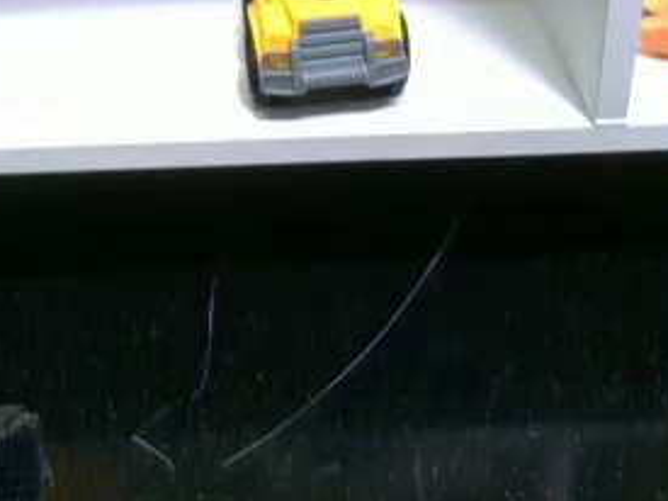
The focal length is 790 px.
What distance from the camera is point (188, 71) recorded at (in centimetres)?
36.0

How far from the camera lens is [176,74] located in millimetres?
358

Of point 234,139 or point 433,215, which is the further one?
point 433,215

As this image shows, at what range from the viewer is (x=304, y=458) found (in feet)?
0.977

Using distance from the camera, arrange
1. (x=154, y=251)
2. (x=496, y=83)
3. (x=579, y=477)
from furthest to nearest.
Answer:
(x=154, y=251)
(x=496, y=83)
(x=579, y=477)

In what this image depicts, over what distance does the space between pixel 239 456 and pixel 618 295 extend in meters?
0.190

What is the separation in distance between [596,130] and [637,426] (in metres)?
0.119

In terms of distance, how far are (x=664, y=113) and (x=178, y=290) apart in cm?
23.5

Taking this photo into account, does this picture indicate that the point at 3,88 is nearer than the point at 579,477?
No

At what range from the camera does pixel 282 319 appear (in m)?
0.363

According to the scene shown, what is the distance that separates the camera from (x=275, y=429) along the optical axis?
1.017ft

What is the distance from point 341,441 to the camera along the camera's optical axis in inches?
11.95

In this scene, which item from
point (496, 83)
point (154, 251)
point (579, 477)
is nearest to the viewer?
point (579, 477)

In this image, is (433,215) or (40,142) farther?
(433,215)

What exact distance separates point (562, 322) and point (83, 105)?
23.0cm

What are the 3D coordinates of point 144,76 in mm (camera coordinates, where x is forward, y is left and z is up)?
(357, 85, 79)

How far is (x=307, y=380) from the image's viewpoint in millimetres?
331

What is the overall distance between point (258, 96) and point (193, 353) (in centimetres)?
11.5

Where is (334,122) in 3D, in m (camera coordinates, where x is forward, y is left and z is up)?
(0.315, 0.000, 0.051)

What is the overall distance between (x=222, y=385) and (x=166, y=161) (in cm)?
9.5

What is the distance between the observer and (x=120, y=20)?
16.44 inches

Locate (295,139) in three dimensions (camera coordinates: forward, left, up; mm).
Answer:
(306, 15, 43)

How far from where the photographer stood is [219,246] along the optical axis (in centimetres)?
41.1
